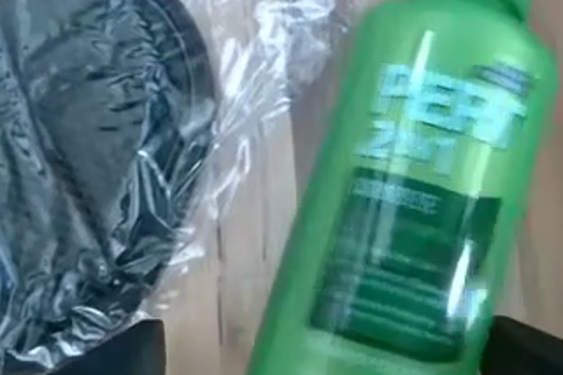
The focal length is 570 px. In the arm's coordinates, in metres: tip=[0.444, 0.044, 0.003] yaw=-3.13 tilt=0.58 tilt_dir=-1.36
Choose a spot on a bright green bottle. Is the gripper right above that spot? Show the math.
Bright green bottle: at (411, 258)
Going straight down, the gripper lands at: (335, 338)
Error right in the image ≈ 0.013 m
Error up in the image ≈ 0.012 m
Image right, in the arm's axes = (cos(yaw), sin(yaw)) = (cos(-3.13), sin(-3.13)) = (-1.000, -0.012)
Image up, in the arm's axes = (-sin(yaw), cos(yaw)) = (0.012, -1.000)
Move = error right * image right + error up * image up = 0.013 * (-1.000, -0.012) + 0.012 * (0.012, -1.000) = (-0.013, -0.012) m
Target = tip + move = (0.444, 0.044) + (-0.013, -0.012) = (0.431, 0.032) m
Distance to move = sqrt((-0.013)^2 + (-0.012)^2) = 0.018 m
Lined up (within 0.02 m)? 0.018 < 0.02, so yes
